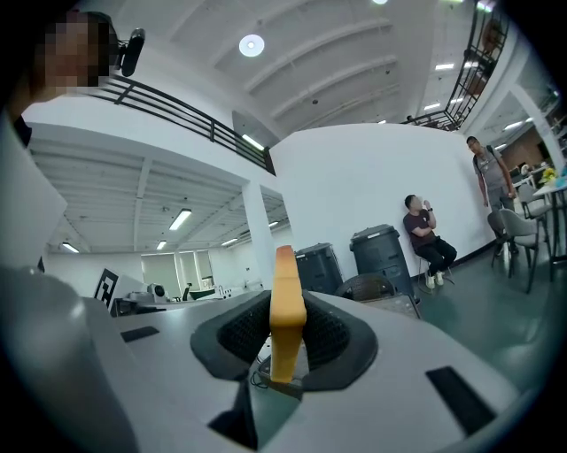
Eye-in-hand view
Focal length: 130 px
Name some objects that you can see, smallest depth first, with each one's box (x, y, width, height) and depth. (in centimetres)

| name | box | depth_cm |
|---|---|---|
| black mesh chair | [334, 273, 62, 29] | 105.3 |
| dark gray storage bin | [350, 225, 65, 72] | 128.4 |
| dark gray storage bin | [295, 243, 48, 52] | 157.9 |

